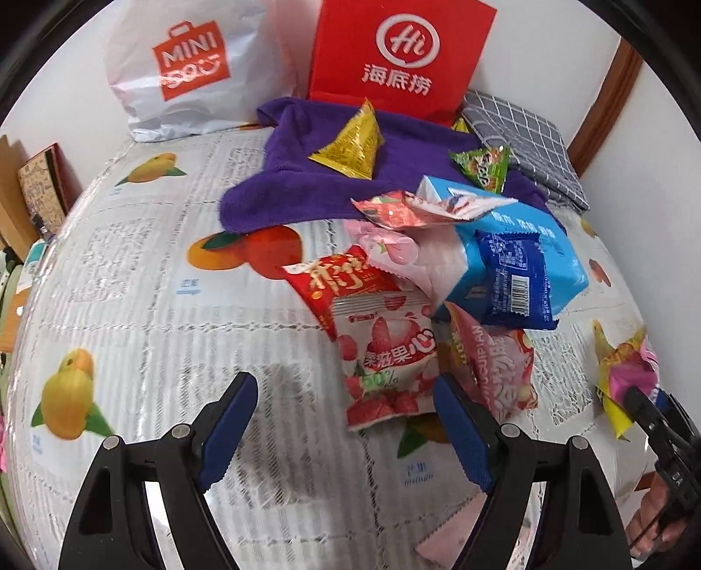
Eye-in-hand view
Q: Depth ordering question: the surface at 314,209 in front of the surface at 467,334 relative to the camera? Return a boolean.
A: false
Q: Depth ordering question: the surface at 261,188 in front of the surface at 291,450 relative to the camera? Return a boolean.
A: false
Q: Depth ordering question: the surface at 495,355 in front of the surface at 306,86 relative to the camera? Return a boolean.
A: true
